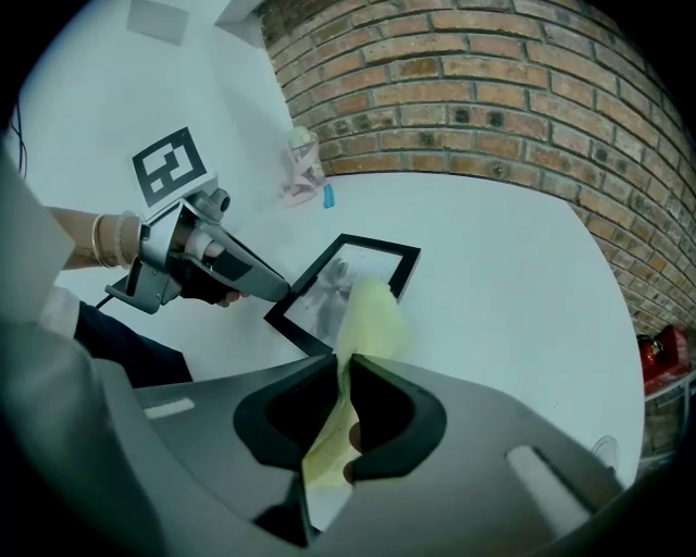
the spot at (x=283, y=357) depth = 14 cm
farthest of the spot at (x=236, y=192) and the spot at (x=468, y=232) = the spot at (x=236, y=192)
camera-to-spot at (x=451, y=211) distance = 23 cm
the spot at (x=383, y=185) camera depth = 36 cm
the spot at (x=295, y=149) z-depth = 38 cm
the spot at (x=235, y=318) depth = 19 cm
